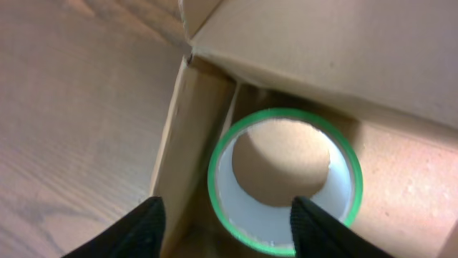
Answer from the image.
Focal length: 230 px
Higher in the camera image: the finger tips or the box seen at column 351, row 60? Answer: the box seen at column 351, row 60
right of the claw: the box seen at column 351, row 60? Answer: yep
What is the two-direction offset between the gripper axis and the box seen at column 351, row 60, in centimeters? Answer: right by 4.8 cm / up by 5.8 cm
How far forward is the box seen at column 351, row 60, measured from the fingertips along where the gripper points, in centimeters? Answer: 2.0 cm
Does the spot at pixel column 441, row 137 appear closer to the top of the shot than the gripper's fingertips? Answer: yep
